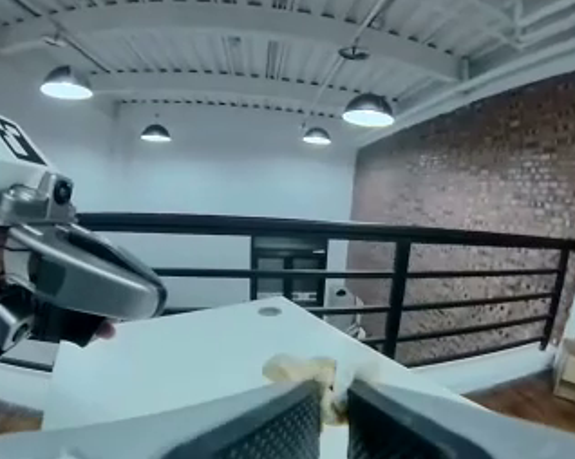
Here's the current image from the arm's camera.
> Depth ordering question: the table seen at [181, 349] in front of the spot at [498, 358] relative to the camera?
Yes.
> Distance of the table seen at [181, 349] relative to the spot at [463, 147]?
3.45 meters.
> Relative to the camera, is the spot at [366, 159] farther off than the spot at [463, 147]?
Yes.
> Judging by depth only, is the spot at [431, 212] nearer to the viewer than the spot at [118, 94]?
Yes.
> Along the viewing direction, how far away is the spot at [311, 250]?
6.30 meters.
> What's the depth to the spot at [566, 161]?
1.44 meters.
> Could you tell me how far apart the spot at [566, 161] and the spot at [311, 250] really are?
5.20 meters.
